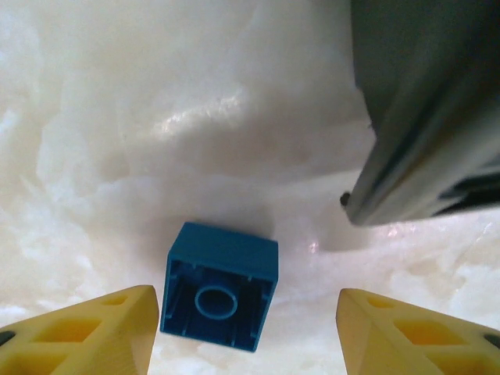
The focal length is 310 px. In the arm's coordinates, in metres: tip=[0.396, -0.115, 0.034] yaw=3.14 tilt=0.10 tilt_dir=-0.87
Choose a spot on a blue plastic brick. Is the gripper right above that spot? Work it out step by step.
Blue plastic brick: pixel (221, 281)
Going straight down, the gripper lands at: (247, 300)
Gap right in the image ≈ -0.008 m
Gap up in the image ≈ 0.007 m
Image right, in the arm's axes = (cos(yaw), sin(yaw)) = (cos(3.14), sin(3.14)) = (-1.000, 0.002)
Image up, in the arm's axes = (-sin(yaw), cos(yaw)) = (-0.002, -1.000)
Move = gap right * image right + gap up * image up = -0.008 * (-1.000, 0.002) + 0.007 * (-0.002, -1.000) = (0.008, -0.007) m
Target = tip + move = (0.396, -0.115) + (0.008, -0.007) = (0.404, -0.122) m
Distance to move = sqrt(0.008^2 + (-0.007)^2) = 0.011 m
Lined up (within 0.02 m)? 0.011 < 0.02, so yes
